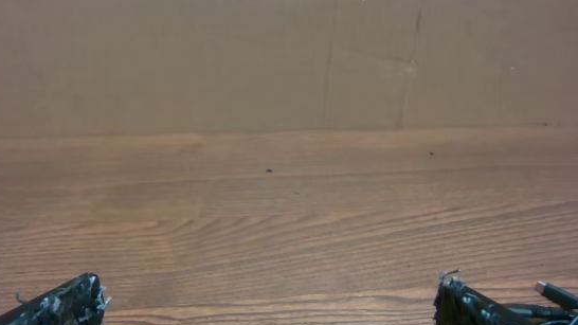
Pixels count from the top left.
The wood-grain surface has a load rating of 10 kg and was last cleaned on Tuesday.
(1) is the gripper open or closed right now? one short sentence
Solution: The gripper is open.
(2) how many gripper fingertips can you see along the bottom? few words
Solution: Two fingertips
(3) Depth of the point at [216, 88] from the viewer in cm?
Solution: 58.2
(4) How long would a straight line from the point at [337, 176] to the brown cardboard wall located at [252, 55] be in cm?
Solution: 24.5
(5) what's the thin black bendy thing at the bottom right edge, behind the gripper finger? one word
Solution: Cable
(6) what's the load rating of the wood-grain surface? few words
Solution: 10 kg
